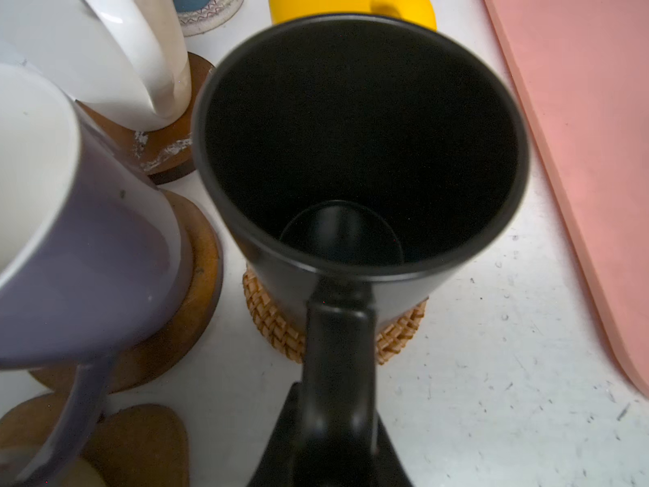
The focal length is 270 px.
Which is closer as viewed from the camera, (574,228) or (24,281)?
(24,281)

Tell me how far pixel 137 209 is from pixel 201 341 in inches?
3.17

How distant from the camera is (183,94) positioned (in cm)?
17.9

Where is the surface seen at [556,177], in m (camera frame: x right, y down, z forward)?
(0.151, -0.040, 0.176)

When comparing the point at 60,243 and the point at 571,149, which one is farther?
the point at 571,149

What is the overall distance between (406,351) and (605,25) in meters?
0.316

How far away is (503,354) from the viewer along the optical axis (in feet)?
0.489

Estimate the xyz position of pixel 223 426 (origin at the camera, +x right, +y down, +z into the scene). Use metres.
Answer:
(-0.050, 0.085, 0.139)

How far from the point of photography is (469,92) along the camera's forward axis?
76 mm

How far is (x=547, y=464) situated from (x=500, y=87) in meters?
0.164

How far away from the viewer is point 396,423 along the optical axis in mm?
139

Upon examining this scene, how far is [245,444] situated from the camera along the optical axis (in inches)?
5.38

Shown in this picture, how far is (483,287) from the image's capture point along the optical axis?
161mm

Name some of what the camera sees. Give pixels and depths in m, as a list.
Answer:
- brown wooden disc (199, 270): 0.155 m
- tan wicker round coaster (271, 333): 0.147 m

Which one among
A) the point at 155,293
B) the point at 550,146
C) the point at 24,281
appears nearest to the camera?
the point at 24,281

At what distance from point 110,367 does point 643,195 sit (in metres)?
0.317

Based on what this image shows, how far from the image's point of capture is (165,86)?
0.123 m

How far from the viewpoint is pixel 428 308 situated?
157mm
